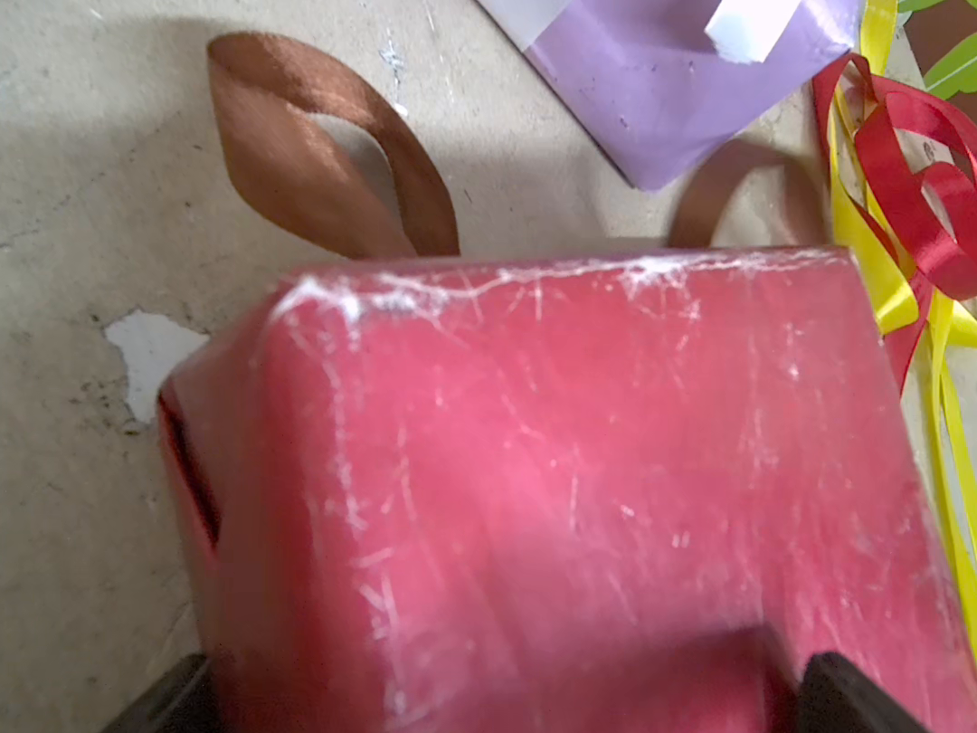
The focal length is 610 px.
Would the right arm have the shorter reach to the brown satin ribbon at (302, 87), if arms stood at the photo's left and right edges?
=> No.
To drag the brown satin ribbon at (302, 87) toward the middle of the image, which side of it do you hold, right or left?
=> Right.
